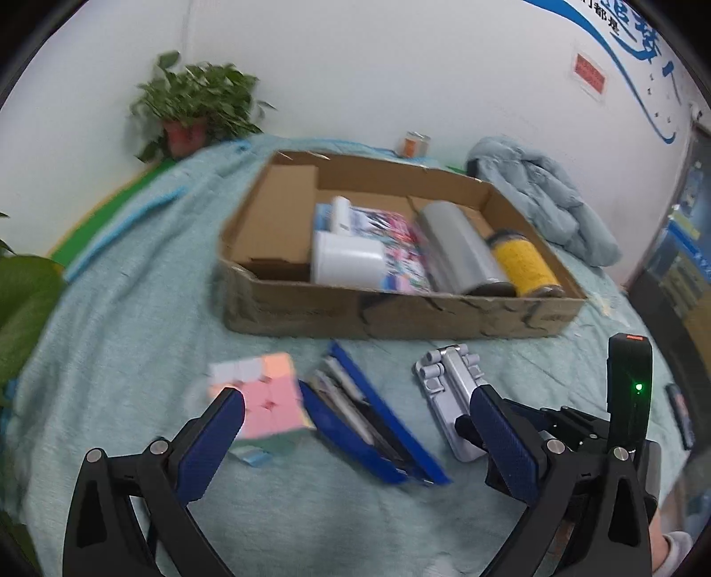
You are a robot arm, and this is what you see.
The image puts pixel (454,142) at a depth of 0.87 metres.
The camera is separated from pixel (395,412) by 0.22 metres.
The camera is separated from pixel (248,397) by 0.16 metres.
From the viewpoint of this photo, pixel (434,224) is 0.31 metres away.
